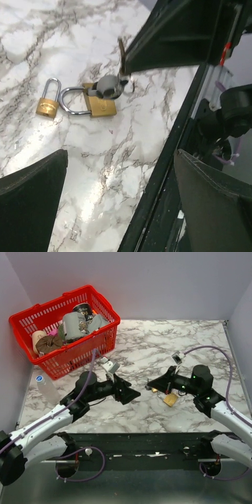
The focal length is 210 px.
1. left or right of the gripper, the larger brass padlock at pixel (102, 106)? Answer in a sentence.
I'm going with left.
2. How far should the hand move laterally to line up with the smaller padlock at pixel (48, 105) in cm? Tell me briefly.
12.2 centimetres to the left.
3. Approach-axis distance from fingertips to the larger brass padlock at pixel (102, 106), please. Report lengths in cm. Tell me briefly.
18.7 centimetres.
4. What's the depth of the smaller padlock at pixel (48, 105) in this frame in cm? Tell me briefly.
Looks like 32.5 centimetres.
